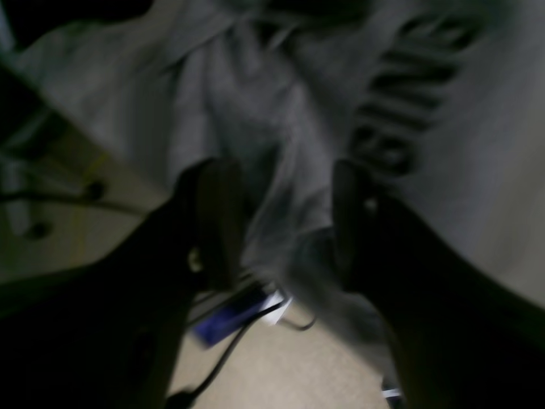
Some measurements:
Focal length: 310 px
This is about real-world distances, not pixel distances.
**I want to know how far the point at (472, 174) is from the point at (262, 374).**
1086 mm.

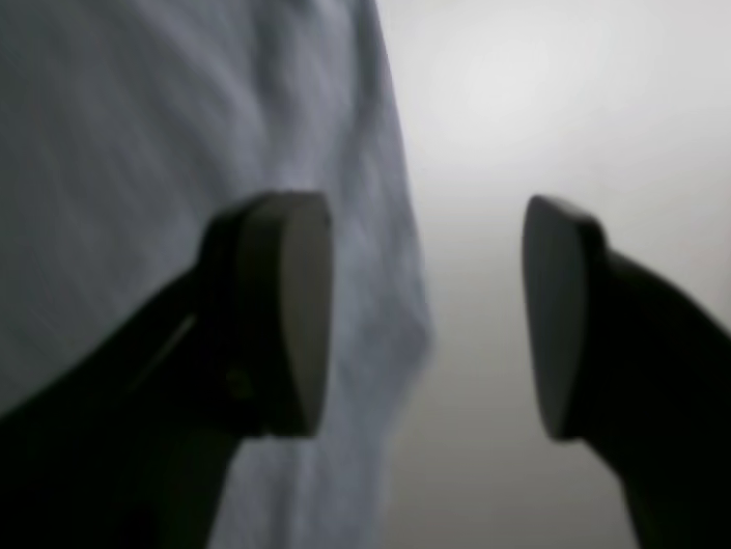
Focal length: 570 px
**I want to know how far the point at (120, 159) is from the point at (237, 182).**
40 mm.

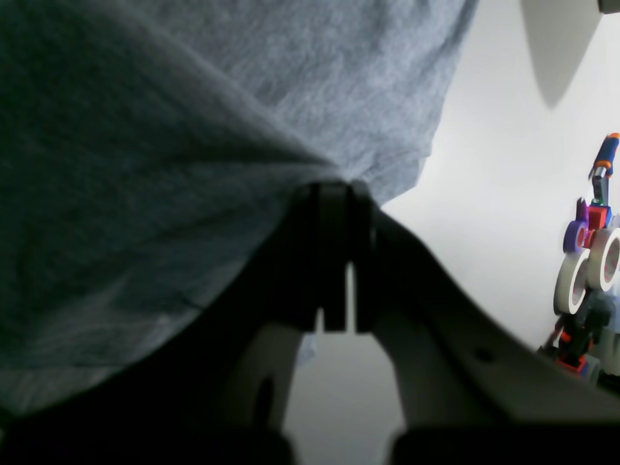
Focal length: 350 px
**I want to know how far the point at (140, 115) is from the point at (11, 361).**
92 mm.

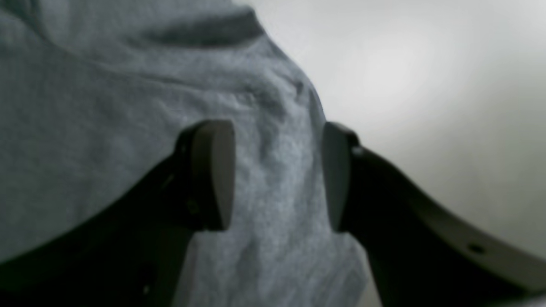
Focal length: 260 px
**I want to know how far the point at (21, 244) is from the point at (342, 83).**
265 mm.

